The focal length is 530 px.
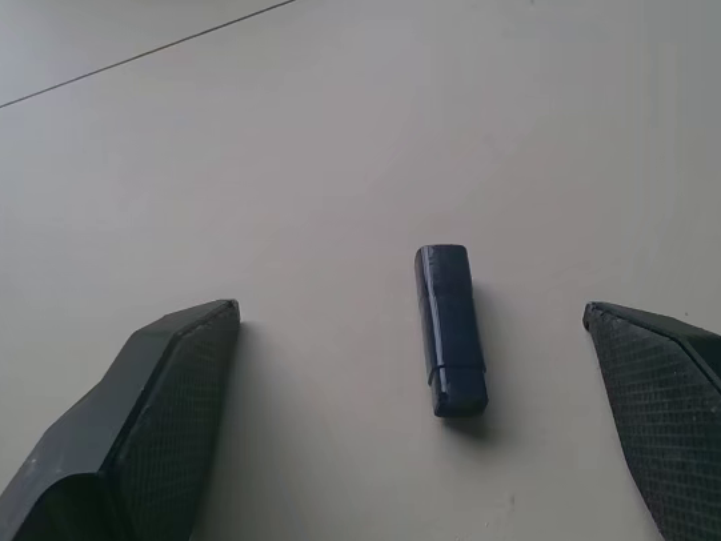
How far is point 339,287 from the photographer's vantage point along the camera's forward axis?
0.111 metres

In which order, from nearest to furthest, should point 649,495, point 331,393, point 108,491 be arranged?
point 108,491 → point 649,495 → point 331,393

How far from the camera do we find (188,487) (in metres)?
0.072

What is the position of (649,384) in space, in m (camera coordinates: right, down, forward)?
(0.044, 0.017, 0.078)

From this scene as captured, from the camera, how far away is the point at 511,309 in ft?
0.357

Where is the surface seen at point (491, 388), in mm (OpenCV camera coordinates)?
(25, 22, 99)

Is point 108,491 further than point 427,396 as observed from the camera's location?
No

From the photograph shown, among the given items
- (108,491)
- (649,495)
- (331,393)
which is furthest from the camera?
(331,393)

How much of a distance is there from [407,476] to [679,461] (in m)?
0.042

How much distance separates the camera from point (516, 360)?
102mm

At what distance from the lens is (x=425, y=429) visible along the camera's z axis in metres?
0.095

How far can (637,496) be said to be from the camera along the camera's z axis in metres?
0.087

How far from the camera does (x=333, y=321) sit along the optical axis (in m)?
0.107

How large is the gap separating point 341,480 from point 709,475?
0.054 meters

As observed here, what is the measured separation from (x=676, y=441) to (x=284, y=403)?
0.063 meters

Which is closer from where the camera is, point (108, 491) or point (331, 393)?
point (108, 491)

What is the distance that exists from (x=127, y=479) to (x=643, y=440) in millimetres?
73

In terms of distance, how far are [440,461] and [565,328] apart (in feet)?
0.125

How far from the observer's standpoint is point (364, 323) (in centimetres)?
10.6

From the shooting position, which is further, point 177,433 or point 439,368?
point 439,368

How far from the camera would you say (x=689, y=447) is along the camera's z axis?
0.068 meters

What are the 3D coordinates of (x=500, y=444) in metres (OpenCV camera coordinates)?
(0.025, 0.031, 0.093)

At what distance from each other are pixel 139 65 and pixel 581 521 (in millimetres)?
166
